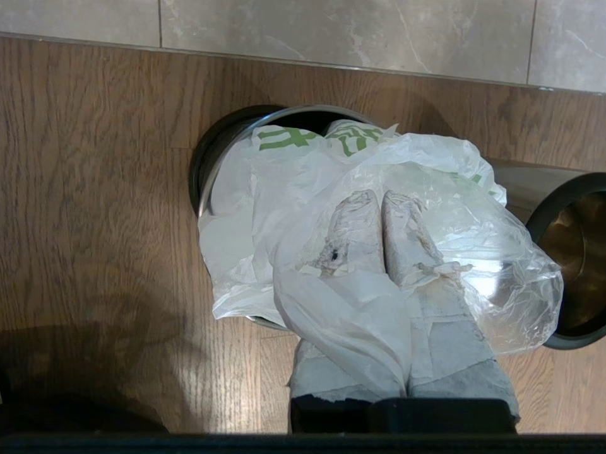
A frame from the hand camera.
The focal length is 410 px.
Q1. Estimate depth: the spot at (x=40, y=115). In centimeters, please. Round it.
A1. Roughly 57 cm.

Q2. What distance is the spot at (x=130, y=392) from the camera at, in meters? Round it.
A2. That's 0.67 m.

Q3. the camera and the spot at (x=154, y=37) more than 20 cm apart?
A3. yes

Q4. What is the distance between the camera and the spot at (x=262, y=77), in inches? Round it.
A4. 25 in, roughly.

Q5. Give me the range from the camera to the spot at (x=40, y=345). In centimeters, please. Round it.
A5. That's 62 cm.

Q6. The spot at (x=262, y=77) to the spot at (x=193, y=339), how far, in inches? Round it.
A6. Roughly 17 in in a straight line.

